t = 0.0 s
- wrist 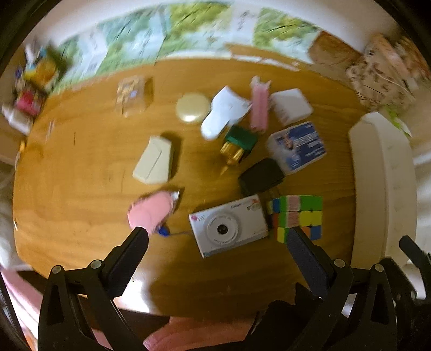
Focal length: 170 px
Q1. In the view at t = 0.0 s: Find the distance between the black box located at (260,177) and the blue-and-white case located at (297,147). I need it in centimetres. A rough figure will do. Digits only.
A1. 7

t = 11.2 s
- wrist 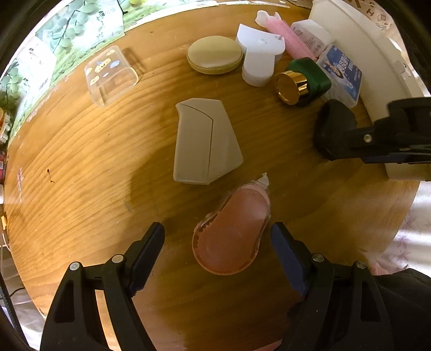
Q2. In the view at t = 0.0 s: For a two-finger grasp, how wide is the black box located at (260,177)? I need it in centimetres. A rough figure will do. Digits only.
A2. 4

